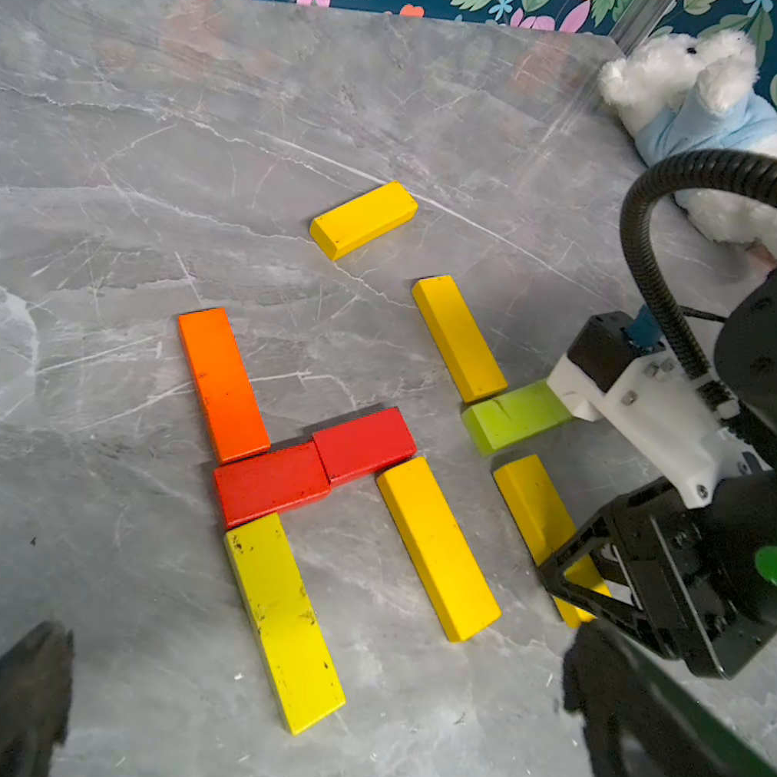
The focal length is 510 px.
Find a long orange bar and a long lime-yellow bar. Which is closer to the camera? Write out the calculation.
Long orange bar: at (222, 386), depth ≈ 29.5 cm
Long lime-yellow bar: at (283, 625), depth ≈ 24.8 cm
Compare the depths: 24.8 < 29.5
Closer to the camera: long lime-yellow bar
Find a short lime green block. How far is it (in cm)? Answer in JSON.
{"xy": [512, 417], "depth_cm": 34.4}
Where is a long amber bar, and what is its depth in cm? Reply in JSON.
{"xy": [437, 547], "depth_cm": 28.8}
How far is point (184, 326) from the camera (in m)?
0.31
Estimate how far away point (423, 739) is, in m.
0.26
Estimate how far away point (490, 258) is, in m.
0.43
